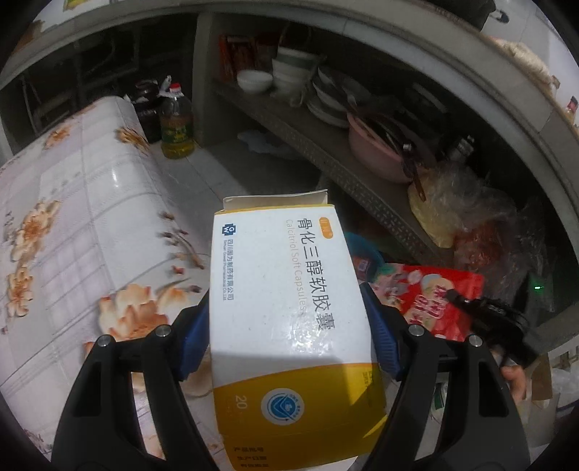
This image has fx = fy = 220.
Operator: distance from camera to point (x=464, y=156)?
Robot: Around 54.4 centimeters
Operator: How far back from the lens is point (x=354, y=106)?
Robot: Around 48.6 centimeters
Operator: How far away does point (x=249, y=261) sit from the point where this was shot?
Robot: Around 10.3 centimeters
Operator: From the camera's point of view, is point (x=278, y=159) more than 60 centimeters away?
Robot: Yep
